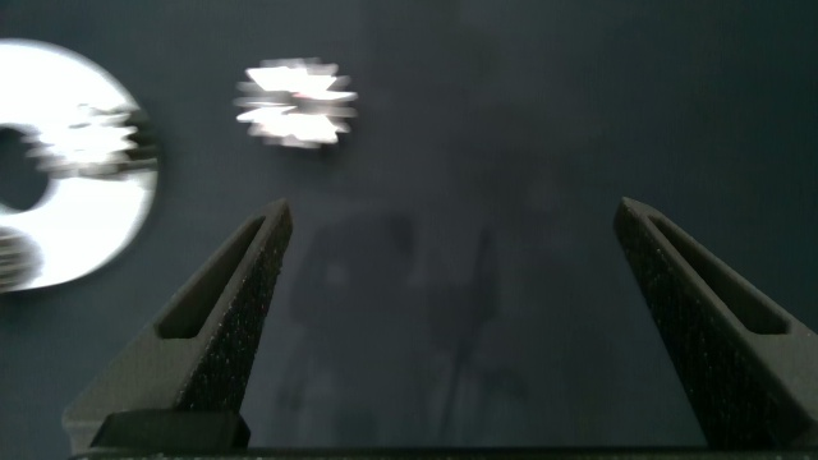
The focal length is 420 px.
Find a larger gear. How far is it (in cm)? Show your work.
Position in the image: (297, 102)
Opposite edges: (235, 103), (349, 103)
Apparent size = 349 - 235 = 114 px
Actual size ~ 6.7 cm
Distance from the camera = focal length * actual size / apparent size = 420 * 6.7 / 114 = 24.7 cm
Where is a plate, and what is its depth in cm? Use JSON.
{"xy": [77, 217], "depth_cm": 23.3}
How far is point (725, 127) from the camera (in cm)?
28.4
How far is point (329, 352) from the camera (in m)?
0.260
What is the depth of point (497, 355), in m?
0.273
